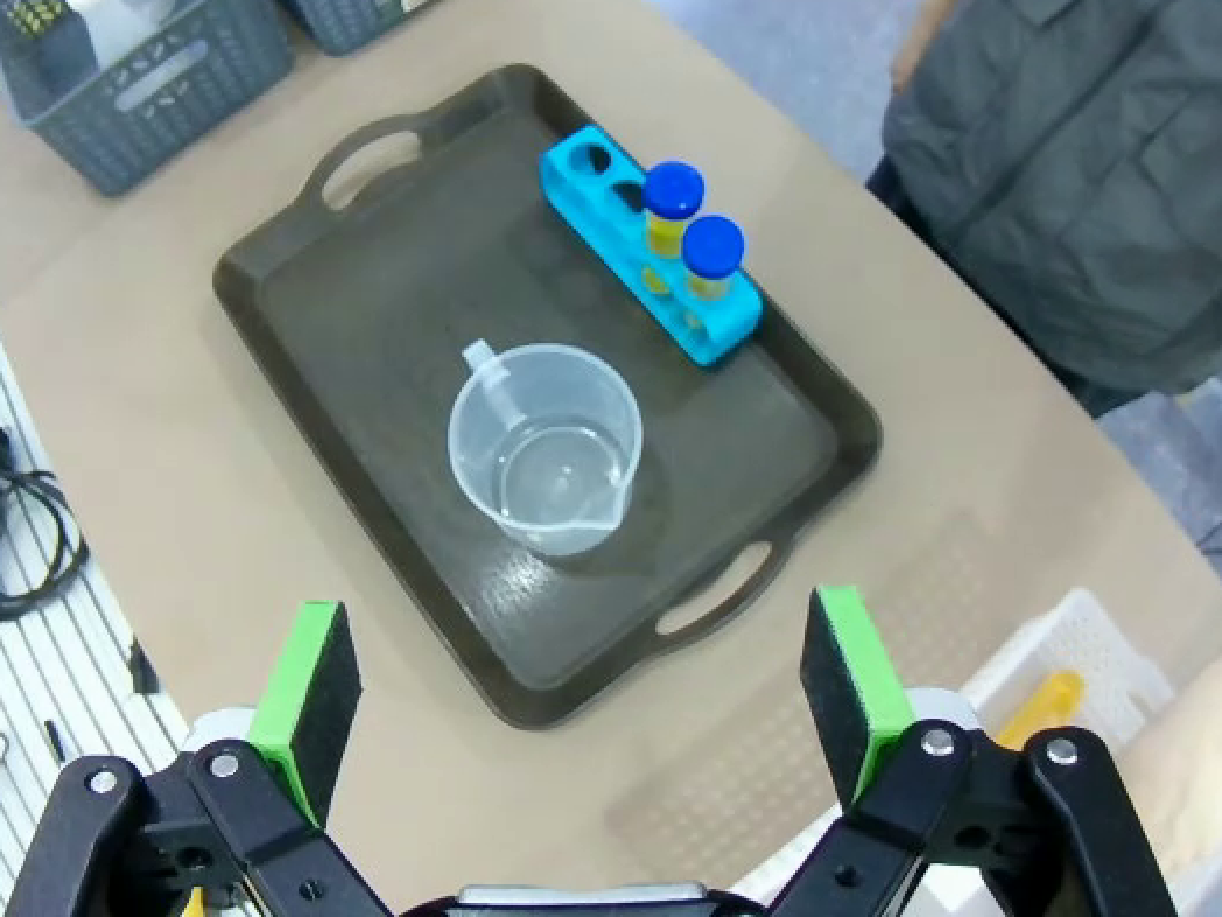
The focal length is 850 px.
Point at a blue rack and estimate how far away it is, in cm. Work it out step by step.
Position in the image: (591, 180)
Edge pixels: (559, 143), (741, 341)
Span in pixels = √((741 - 559)² + (341 - 143)²) = 269 px
True span ≈ 17.4 cm
Depth = focal length · true span / span in pixels = 850 · 17.4 / 269 = 55.0 cm
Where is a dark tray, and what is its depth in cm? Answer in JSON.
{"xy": [357, 304], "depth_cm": 57.3}
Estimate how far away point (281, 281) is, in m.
0.586
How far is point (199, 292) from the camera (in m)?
0.593
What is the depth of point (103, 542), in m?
0.528
